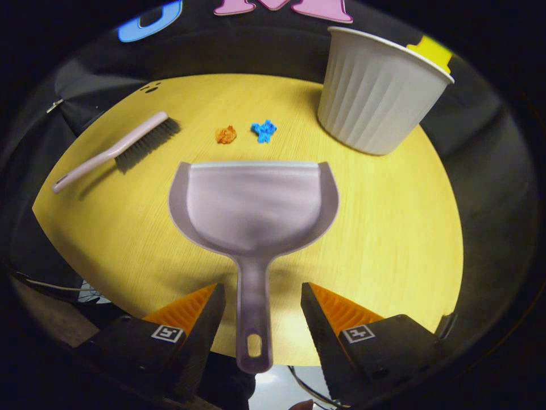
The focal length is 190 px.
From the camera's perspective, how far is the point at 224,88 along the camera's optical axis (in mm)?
434

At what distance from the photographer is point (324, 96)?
0.283 metres

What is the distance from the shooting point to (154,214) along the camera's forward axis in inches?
8.87

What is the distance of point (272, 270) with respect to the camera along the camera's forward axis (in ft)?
0.666

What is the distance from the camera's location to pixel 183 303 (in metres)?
0.098

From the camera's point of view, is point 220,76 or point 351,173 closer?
point 351,173

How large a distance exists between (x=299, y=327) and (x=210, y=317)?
0.129 m

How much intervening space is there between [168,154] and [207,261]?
0.764 ft

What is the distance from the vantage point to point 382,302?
186mm

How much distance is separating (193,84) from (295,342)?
2.642 ft

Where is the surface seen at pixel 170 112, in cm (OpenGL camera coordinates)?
(-26.3, 27.9, -36.4)

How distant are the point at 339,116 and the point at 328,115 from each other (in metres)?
0.032

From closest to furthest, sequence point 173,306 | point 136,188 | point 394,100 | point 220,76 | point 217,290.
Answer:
point 173,306 < point 217,290 < point 394,100 < point 136,188 < point 220,76

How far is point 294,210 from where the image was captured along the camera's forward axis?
0.767ft

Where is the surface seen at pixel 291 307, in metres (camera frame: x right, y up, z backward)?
(0.023, -0.135, -0.182)

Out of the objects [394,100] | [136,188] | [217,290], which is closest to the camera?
[217,290]

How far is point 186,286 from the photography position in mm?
183

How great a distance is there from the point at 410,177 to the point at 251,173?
327mm

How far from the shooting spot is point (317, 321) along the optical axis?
9.2cm

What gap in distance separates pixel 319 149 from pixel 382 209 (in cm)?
16.2

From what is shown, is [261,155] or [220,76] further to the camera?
[220,76]

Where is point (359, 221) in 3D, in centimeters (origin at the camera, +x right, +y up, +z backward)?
(12.6, -2.6, -24.4)

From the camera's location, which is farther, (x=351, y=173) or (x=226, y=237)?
(x=351, y=173)
